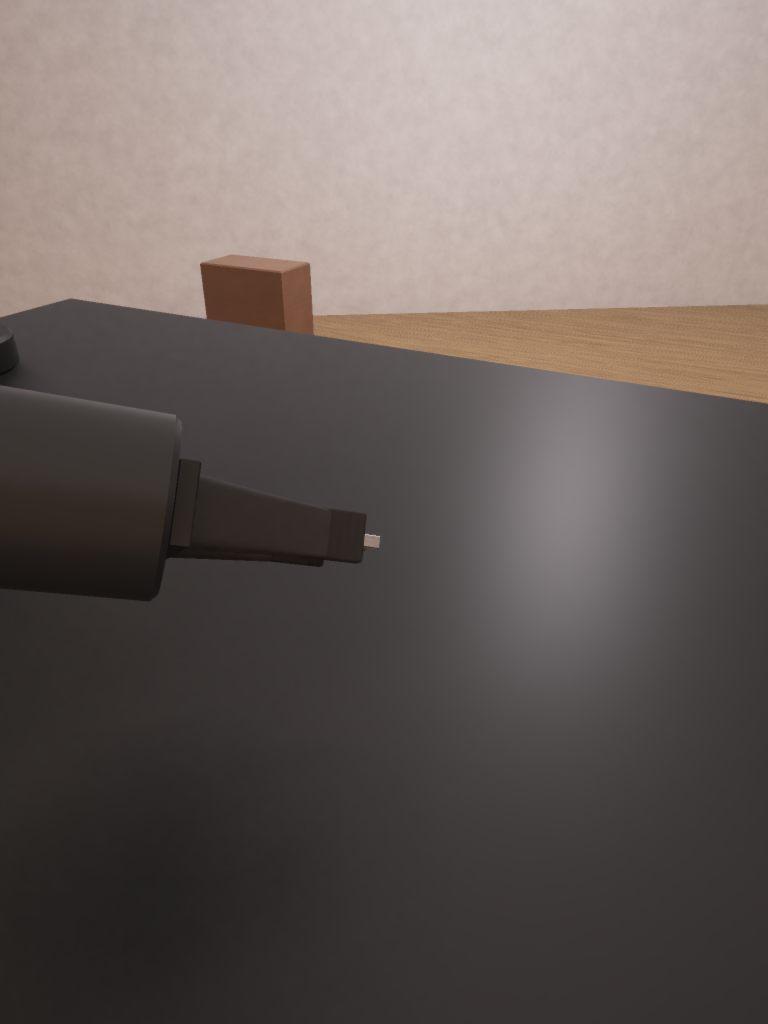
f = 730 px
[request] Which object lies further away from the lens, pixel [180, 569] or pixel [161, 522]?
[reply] Probably pixel [180, 569].
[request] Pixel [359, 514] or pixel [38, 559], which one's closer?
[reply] Pixel [38, 559], I think.
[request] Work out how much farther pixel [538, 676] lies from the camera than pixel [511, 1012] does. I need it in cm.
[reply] Depth difference is 12.7 centimetres.
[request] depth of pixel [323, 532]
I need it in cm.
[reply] It's about 24.4 centimetres away.
